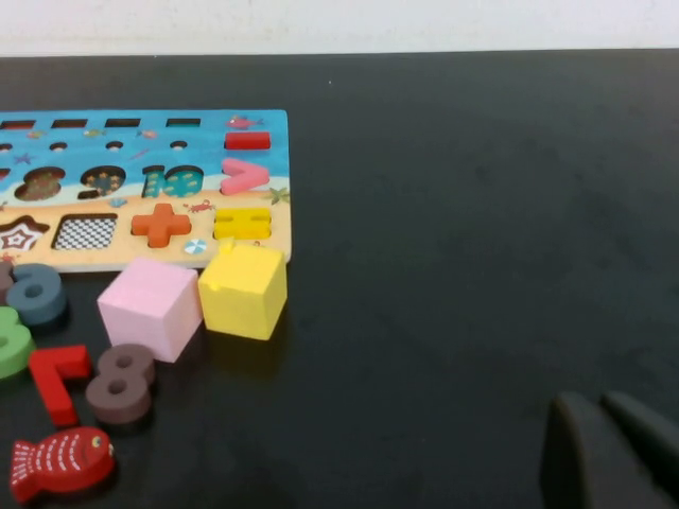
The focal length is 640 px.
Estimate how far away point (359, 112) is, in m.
0.544
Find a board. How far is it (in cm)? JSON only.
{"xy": [83, 172], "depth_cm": 45.5}
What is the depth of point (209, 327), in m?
0.356
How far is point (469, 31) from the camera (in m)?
0.645
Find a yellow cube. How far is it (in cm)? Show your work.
Location: (244, 281)
Opposite edges: (232, 333), (253, 246)
Size in the image = sqrt((253 - 232)**2 + (333 - 246)**2) = 89 px
Real size ~ 4.9 cm
Distance from the camera = focal length * real size / size in the image = 640 * 4.9 / 89 = 35.2 cm
